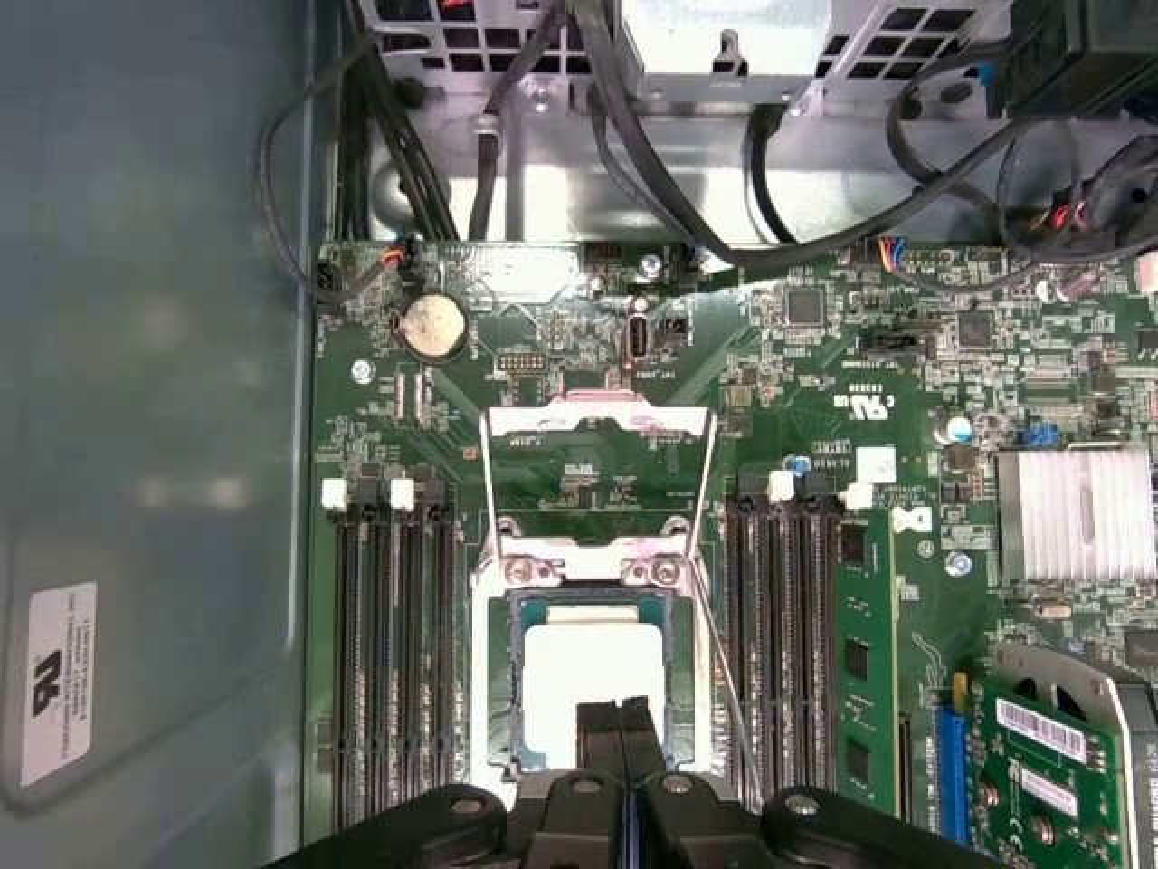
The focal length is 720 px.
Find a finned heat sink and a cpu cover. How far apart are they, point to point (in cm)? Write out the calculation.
Finned heat sink: at (1079, 518), depth ≈ 22.7 cm
Cpu cover: at (597, 475), depth ≈ 23.4 cm
Offset across the image ≈ 15.5 cm
Depth offset = 23.4 − 22.7 = 0.7 cm
Distance = √(offset across the image² + depth offset²) = √(15.5² + 0.7²) = 15.5 cm
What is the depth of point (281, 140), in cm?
21.2
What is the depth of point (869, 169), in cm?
25.9
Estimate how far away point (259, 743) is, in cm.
19.8
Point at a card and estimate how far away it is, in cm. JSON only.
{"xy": [1066, 763], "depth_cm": 17.6}
